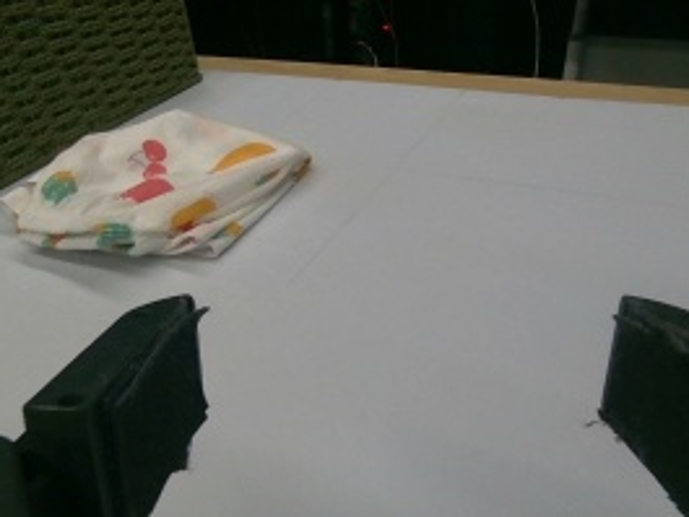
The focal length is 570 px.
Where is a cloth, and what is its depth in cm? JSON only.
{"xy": [162, 188], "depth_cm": 33.2}
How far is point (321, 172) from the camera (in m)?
0.370
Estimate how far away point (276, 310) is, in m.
0.267
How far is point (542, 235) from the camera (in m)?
0.297
